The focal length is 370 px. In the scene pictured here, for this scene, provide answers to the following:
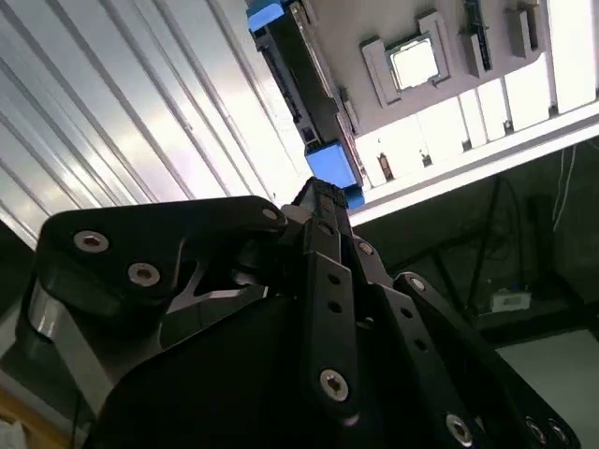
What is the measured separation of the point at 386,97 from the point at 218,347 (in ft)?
0.974

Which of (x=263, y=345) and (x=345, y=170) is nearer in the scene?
(x=263, y=345)

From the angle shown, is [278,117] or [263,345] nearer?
[263,345]

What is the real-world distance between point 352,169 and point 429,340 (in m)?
0.129

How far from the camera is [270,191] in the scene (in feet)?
1.291

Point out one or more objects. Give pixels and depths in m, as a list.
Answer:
- disk [291,65]: 0.179 m

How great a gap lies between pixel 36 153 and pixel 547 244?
1.610 meters

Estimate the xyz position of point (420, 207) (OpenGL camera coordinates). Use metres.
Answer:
(0.442, 0.053, -1.337)

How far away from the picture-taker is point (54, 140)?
366mm

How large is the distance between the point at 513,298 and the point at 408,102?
152.5 centimetres

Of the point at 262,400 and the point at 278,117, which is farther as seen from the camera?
the point at 278,117

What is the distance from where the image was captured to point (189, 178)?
38.6cm

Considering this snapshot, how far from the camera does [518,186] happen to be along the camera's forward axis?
1.287m

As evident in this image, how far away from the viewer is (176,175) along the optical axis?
38.5 centimetres

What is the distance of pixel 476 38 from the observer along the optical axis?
282mm

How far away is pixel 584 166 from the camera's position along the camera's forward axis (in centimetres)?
124.6

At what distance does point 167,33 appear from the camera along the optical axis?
0.312m

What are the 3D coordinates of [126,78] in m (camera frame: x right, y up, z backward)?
(-0.155, 0.130, -0.333)
